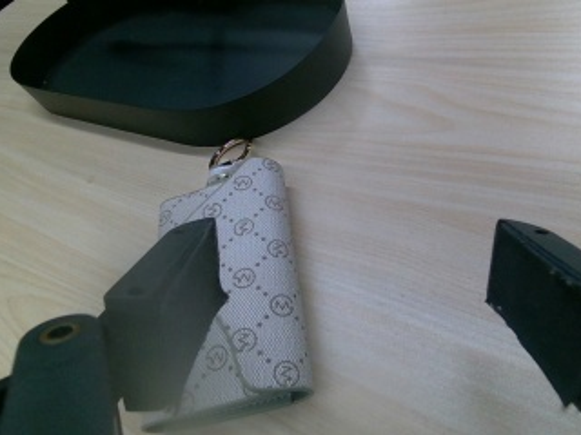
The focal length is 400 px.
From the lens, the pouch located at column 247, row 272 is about 15.0 cm away.
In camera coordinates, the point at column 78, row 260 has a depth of 22.2 cm.
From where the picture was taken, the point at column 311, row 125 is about 22.4 cm away.
